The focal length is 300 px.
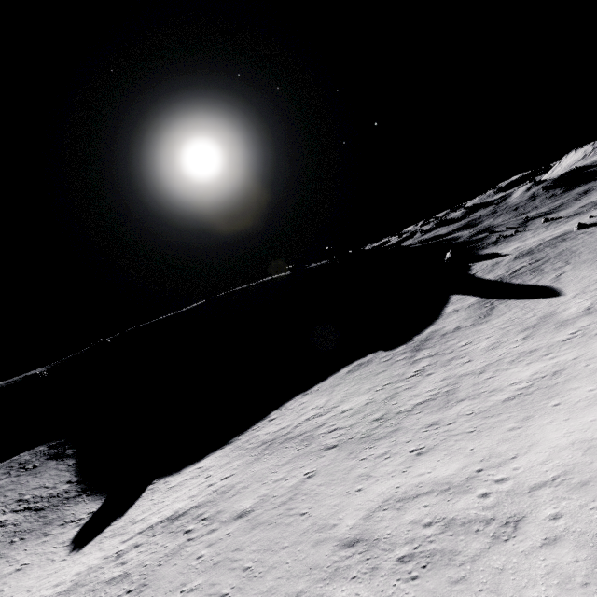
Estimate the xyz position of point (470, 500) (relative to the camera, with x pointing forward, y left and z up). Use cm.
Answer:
(1084, -625, -733)

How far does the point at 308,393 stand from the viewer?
117 ft

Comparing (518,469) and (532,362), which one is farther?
(532,362)

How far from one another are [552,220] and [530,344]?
70.1 m

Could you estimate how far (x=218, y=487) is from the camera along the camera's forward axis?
22.8 m

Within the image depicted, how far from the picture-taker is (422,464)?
46.4ft

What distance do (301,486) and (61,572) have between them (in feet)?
62.6

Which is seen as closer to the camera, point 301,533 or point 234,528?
point 301,533

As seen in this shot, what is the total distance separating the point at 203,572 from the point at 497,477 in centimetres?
1330

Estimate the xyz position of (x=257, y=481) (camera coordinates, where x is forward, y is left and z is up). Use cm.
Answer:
(2012, 274, -1236)

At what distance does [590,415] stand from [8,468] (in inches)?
2574

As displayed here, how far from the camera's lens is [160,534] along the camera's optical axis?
19.5 m

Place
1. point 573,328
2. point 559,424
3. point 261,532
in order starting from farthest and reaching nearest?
point 573,328 > point 261,532 > point 559,424

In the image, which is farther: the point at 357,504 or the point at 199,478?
the point at 199,478

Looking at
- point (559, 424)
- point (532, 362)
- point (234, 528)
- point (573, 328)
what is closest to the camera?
point (559, 424)

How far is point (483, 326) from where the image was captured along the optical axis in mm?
31688

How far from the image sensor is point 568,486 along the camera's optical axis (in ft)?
31.0

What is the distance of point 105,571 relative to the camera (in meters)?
18.1

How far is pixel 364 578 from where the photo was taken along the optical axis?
31.9ft

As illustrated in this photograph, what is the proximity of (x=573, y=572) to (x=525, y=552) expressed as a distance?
1.16m

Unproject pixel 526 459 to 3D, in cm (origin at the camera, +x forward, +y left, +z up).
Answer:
(1152, -880, -621)

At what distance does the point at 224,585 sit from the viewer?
1212 centimetres

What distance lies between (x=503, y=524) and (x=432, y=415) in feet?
30.0
